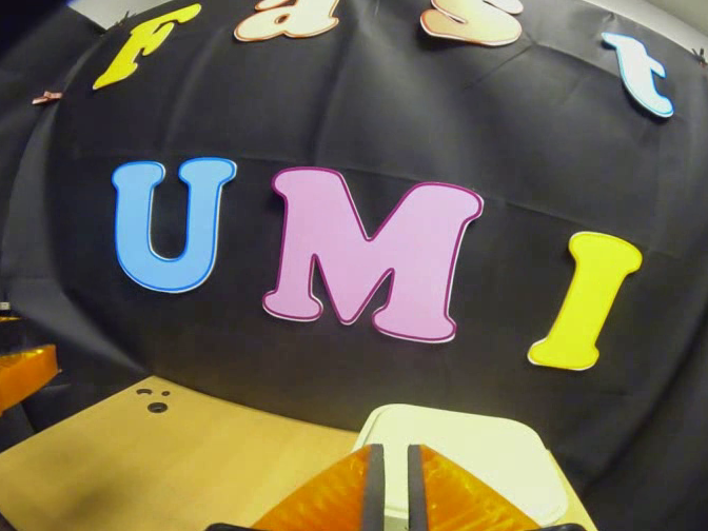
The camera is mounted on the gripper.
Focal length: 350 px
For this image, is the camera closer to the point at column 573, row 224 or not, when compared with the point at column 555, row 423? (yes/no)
Yes.

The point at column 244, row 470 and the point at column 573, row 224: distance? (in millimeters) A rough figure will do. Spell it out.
Seven hundred ninety-three millimetres.

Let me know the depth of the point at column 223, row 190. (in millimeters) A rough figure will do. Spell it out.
Five hundred eighty-one millimetres.

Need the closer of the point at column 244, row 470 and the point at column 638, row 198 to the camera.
The point at column 638, row 198.

